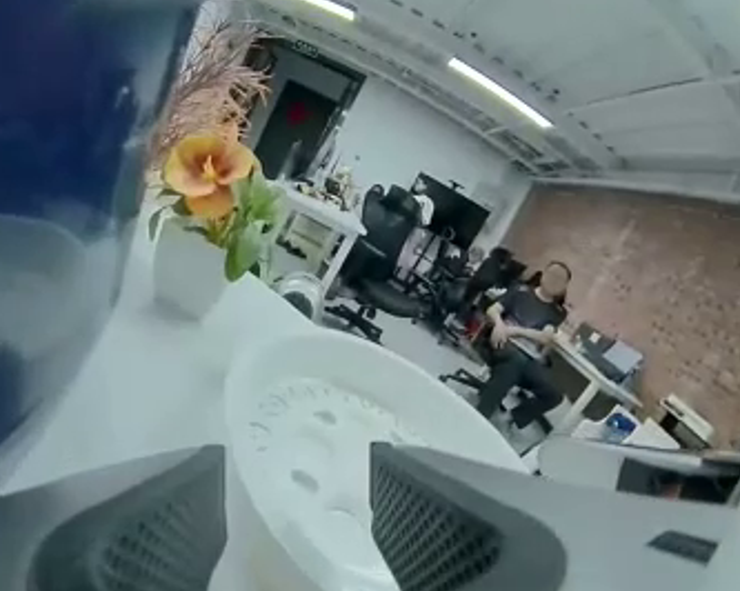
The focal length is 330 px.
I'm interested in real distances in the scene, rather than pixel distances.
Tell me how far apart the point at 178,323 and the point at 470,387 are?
2902 millimetres

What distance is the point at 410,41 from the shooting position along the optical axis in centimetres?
336.6

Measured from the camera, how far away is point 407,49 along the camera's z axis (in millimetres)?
3595

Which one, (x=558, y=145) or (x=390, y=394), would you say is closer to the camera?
(x=390, y=394)

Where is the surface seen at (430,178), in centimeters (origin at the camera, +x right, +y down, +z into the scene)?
(88.5, -164.6, 469.7)

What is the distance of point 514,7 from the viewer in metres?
2.17

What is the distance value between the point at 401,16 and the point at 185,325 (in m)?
3.92

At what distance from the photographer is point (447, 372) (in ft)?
9.85

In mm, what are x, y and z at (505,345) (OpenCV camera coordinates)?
(919, 335, 2264)

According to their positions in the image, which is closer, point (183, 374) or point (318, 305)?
point (183, 374)

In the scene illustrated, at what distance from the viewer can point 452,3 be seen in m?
2.45

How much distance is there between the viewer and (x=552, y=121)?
311.5 centimetres

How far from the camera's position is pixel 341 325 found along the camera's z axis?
2.52 metres

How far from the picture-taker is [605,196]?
362.7 cm

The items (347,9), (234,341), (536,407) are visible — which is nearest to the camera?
(234,341)

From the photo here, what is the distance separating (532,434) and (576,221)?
8.794 feet

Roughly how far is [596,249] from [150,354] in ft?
13.98

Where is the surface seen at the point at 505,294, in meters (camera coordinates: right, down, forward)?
(1.074, -0.006, 2.662)

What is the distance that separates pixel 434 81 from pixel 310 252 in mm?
2616

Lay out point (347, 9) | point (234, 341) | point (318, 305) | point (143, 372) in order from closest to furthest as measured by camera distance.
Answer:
point (143, 372), point (234, 341), point (318, 305), point (347, 9)

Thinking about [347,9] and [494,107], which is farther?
[494,107]

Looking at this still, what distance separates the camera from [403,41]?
3.43 metres

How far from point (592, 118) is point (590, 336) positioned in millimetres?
2240
